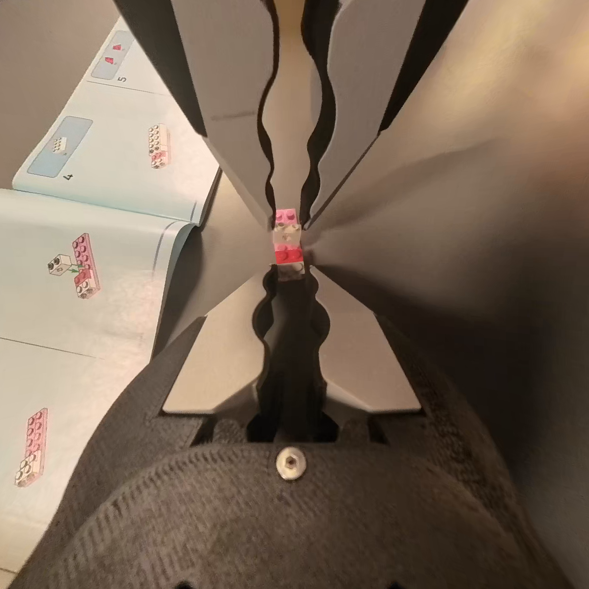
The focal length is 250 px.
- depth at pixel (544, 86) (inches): 7.9
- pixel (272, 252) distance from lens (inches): 6.2
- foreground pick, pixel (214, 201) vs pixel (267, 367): pixel (267, 367)
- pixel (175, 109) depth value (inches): 7.3
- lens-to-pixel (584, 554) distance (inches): 4.7
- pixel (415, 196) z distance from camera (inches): 6.7
